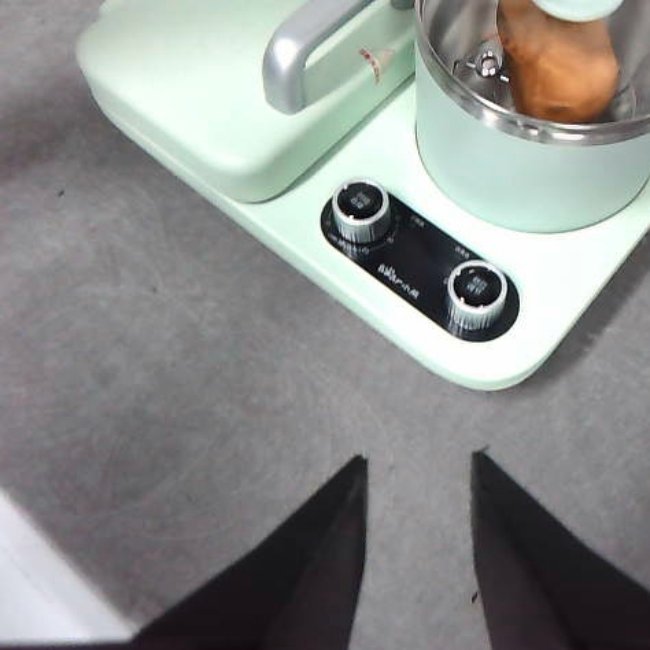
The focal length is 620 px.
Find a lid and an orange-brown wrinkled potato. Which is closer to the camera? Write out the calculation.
Lid: pixel (173, 67), depth ≈ 37.7 cm
Orange-brown wrinkled potato: pixel (562, 67), depth ≈ 32.2 cm
Comparison: 32.2 < 37.7
Closer to the camera: orange-brown wrinkled potato
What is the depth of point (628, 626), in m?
0.068
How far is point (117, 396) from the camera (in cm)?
38.6
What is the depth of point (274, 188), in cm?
37.2
